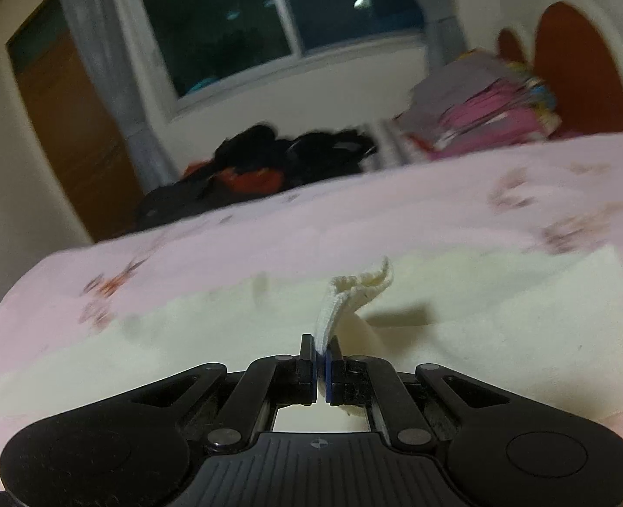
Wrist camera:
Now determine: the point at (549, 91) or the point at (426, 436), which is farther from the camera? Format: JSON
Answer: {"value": "point at (549, 91)"}
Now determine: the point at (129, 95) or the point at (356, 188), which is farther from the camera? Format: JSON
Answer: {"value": "point at (129, 95)"}
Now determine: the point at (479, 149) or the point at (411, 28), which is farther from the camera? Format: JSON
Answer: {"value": "point at (411, 28)"}
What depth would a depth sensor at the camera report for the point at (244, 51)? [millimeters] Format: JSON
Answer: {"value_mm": 1628}
